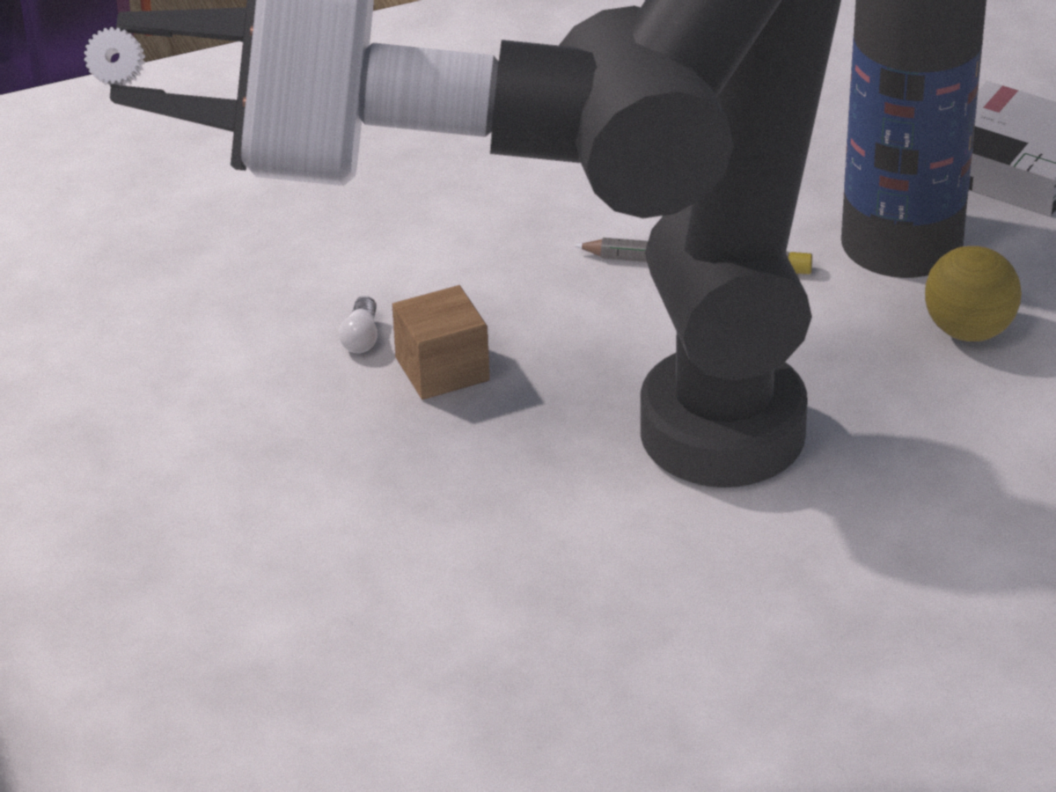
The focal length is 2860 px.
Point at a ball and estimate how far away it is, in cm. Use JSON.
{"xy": [972, 293], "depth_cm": 166.3}
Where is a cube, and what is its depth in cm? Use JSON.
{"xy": [441, 341], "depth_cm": 164.8}
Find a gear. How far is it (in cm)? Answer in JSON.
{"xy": [109, 47], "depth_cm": 137.7}
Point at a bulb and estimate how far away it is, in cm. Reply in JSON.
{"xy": [360, 326], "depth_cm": 169.1}
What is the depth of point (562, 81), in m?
1.362
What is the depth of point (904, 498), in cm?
159.7
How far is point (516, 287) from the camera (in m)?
1.752
